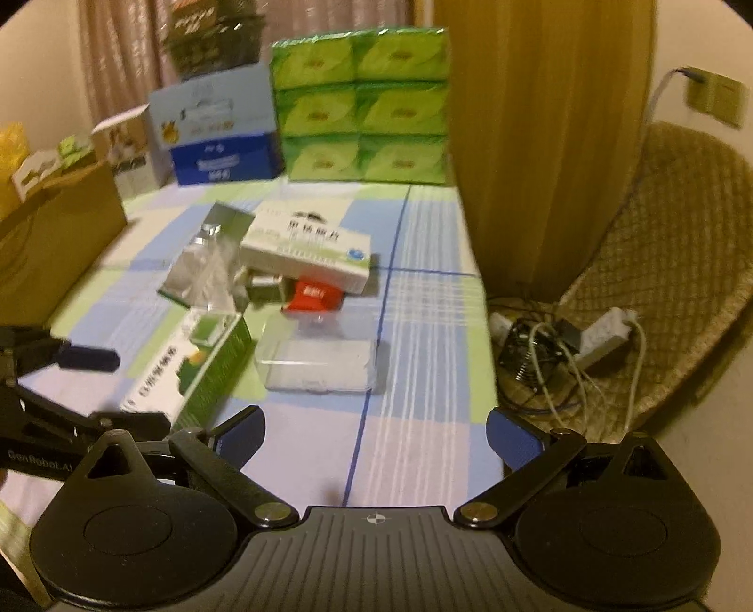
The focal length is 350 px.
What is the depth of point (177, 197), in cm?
56.4
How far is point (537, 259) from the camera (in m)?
0.842
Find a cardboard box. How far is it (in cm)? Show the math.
Pixel: (294, 247)
Edge pixels: (245, 235), (369, 267)
Span in the image = sqrt((369 - 245)^2 + (267 - 235)^2) = 128 px
Actual span: about 12.0 cm
Depth = focal length * actual span / span in the image = 350 * 12.0 / 128 = 32.8 cm
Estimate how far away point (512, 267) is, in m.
0.869
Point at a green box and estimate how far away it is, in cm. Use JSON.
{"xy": [414, 109], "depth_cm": 43.6}
